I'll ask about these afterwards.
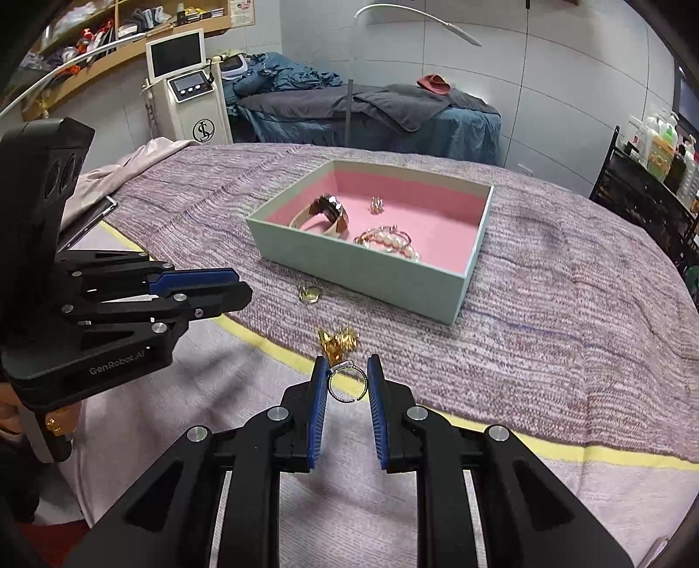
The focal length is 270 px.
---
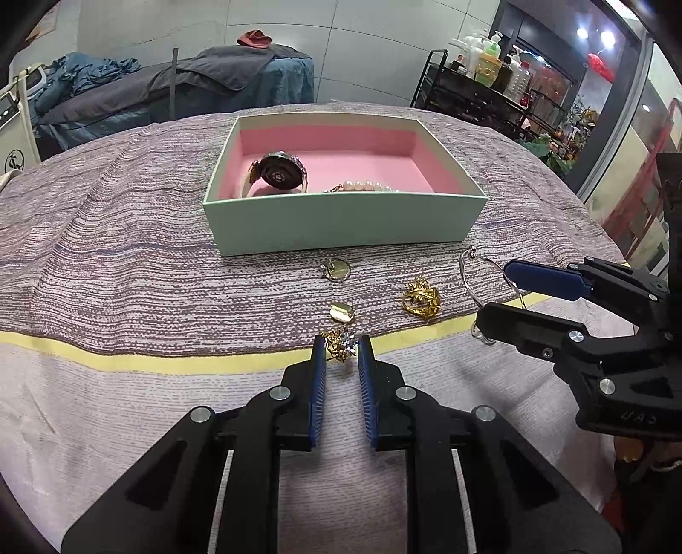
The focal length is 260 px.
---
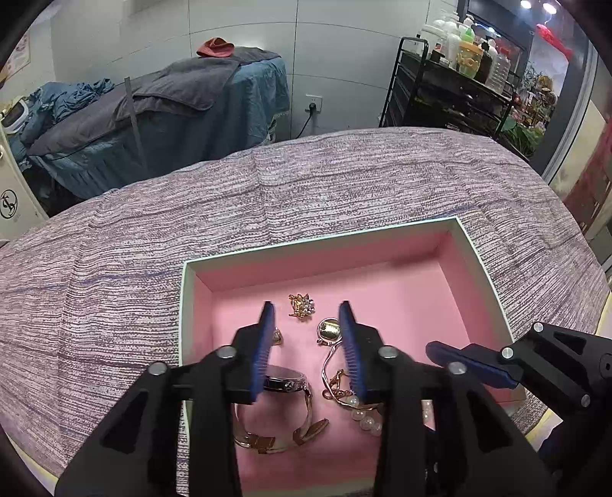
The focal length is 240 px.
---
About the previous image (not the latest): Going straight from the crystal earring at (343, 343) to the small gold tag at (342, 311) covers twenty-three millimetres.
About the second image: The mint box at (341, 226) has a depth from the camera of one hundred sixty-nine millimetres.
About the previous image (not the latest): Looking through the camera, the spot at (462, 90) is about six hundred twenty-two millimetres away.
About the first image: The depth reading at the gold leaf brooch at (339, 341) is one hundred seventy-eight millimetres.
